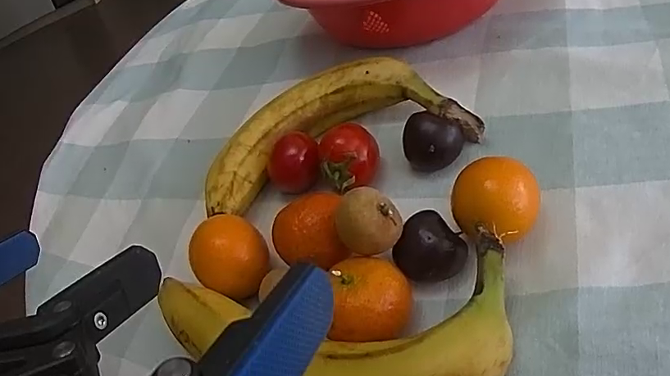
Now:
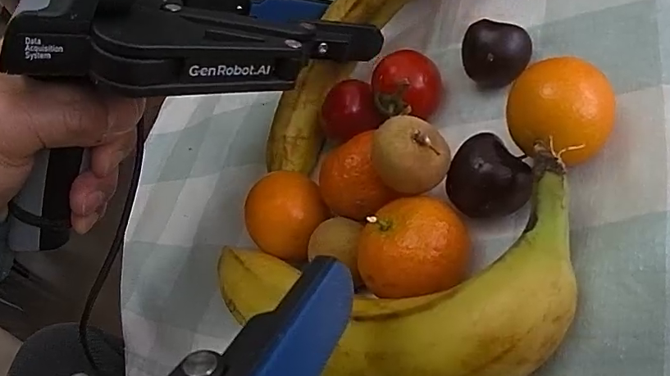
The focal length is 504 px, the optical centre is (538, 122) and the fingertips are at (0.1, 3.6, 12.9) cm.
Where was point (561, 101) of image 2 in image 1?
[503, 195]
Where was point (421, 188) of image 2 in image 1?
[374, 251]
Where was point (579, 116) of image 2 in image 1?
[516, 208]
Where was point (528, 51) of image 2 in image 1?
[461, 144]
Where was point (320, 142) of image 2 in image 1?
[260, 186]
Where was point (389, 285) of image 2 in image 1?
[348, 331]
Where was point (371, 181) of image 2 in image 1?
[328, 239]
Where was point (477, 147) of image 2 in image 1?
[424, 222]
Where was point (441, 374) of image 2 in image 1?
out of view
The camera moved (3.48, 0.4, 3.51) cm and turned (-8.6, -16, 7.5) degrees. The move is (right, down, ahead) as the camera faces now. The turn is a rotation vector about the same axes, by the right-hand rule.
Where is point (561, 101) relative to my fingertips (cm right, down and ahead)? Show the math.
Same point in image 1: (503, 195)
Lens distortion: small
Without the rotation = (503, 195) rotated by (8.6, 16, -7.5) degrees = (650, 114)
Parallax in x = 650 - 561 = 89 px
Pixels from centre = 650 - 538 = 112 px
Depth = (focal length * move right - pixels from centre * move ahead) / parallax = (504 * 3.48 - 112 * 3.51) / 89 = (1753.92 - 393.12) / 89 = 1360.8 / 89 = 15.3 cm
Right of the camera = (x - centre x) * depth / focal length = (561 - 538) * 15.3 / 504 = 0.7 cm
Down from the camera = (y - centre y) * depth / focal length = (101 - 122) * 15.3 / 504 = -0.6 cm
Offset = (right, down, depth) - fingertips = (0.7, -0.6, 15.3) - (0.1, 3.6, 12.9) = (0.6, -4.2, 2.4) cm
If I closed now, would that point be between the fingertips? no
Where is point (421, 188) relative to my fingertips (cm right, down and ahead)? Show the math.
Same point in image 1: (374, 251)
Lens distortion: small
Without the rotation = (374, 251) rotated by (8.6, 16, -7.5) degrees = (534, 179)
Parallax in x = 534 - 421 = 113 px
Pixels from centre = 534 - 538 = -4 px
Depth = (focal length * move right - pixels from centre * move ahead) / parallax = (504 * 3.48 - (-4) * 3.51) / 113 = (1753.92 - (-14.04)) / 113 = 1767.96 / 113 = 15.6 cm
Right of the camera = (x - centre x) * depth / focal length = (421 - 538) * 15.6 / 504 = -3.6 cm
Down from the camera = (y - centre y) * depth / focal length = (188 - 122) * 15.6 / 504 = 2.0 cm
Offset = (right, down, depth) - fingertips = (-3.6, 2.0, 15.6) - (0.1, 3.6, 12.9) = (-3.7, -1.6, 2.7) cm
If I closed now, would that point be between the fingertips? no
